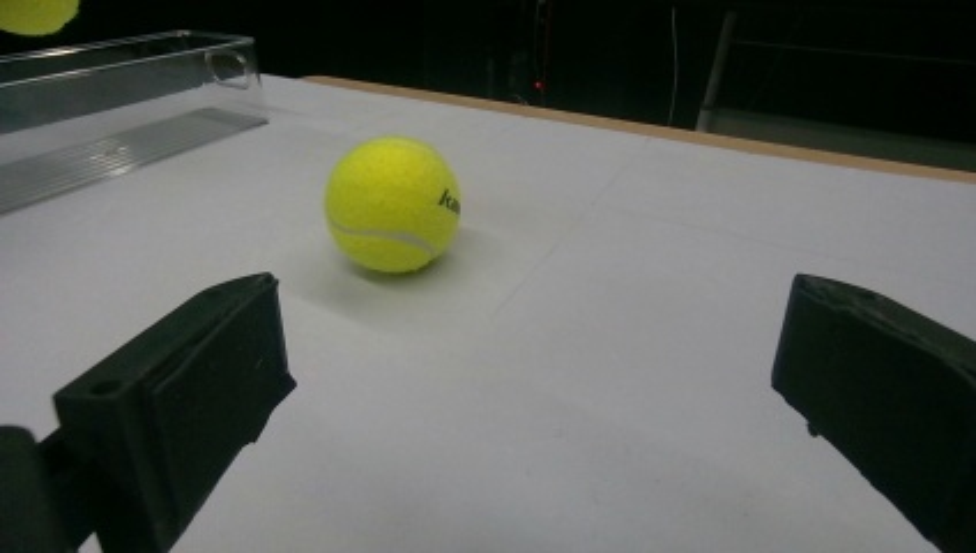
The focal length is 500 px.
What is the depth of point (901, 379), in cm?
6.8
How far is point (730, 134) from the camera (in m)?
1.498
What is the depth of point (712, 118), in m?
1.500
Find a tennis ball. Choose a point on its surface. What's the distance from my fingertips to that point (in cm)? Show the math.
Where the fingertips would meet: pixel (526, 305), depth ≈ 11.2 cm
Tennis ball: pixel (392, 190), depth ≈ 21.7 cm
Forward = object depth - fingertip depth = 21.7 - 11.2 = 10.5 cm
Right of the fingertips ≈ -5.0 cm
Down from the fingertips ≈ -4.4 cm
Straight-line distance = √(forward² + right² + down²) = √(10.5² + (-5.0)² + (-4.4)²) = 12.4 cm
